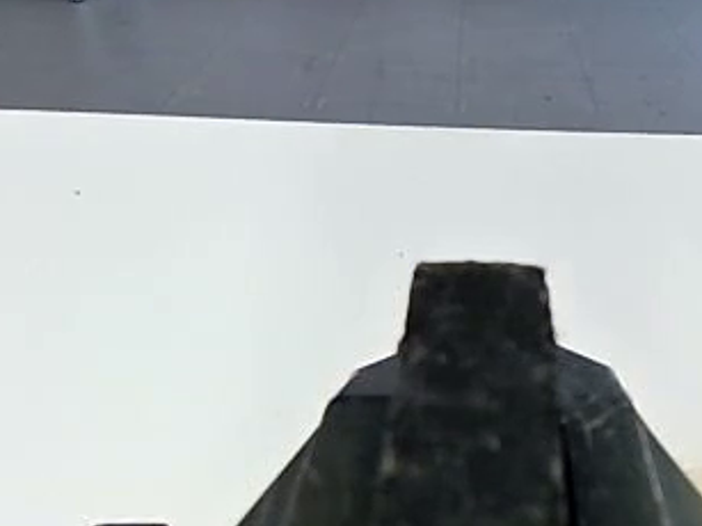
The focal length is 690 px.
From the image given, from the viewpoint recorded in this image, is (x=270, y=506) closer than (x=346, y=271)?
Yes

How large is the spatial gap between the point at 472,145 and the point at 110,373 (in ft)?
0.869

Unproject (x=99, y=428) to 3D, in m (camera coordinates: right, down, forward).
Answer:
(-0.092, 0.063, 0.282)

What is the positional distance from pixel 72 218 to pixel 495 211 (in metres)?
0.227

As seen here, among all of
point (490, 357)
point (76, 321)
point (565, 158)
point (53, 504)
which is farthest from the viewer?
point (565, 158)

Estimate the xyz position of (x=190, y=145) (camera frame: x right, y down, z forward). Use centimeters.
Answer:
(-9.8, -7.3, 48.5)

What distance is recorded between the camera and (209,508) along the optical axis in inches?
9.66

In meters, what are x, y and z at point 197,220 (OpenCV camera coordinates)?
(-0.080, -0.021, 0.406)

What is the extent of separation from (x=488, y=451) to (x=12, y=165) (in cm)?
46.8

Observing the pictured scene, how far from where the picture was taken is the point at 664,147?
17.44 inches

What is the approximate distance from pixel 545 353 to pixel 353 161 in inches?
15.49

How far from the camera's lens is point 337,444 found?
0.244ft

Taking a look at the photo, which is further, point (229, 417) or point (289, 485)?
point (229, 417)

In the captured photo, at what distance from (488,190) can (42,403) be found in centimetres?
24.9

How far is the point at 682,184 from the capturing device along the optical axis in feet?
1.314

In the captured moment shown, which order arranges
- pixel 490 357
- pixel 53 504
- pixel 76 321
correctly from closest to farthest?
pixel 490 357 → pixel 53 504 → pixel 76 321

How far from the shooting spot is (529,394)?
63mm

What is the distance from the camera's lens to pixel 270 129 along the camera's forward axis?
49.9cm

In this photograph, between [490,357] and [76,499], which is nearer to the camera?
[490,357]

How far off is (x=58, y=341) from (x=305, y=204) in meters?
0.145

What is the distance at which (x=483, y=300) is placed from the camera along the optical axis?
0.074 m

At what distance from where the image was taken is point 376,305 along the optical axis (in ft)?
1.080

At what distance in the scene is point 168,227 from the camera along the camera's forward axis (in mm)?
401
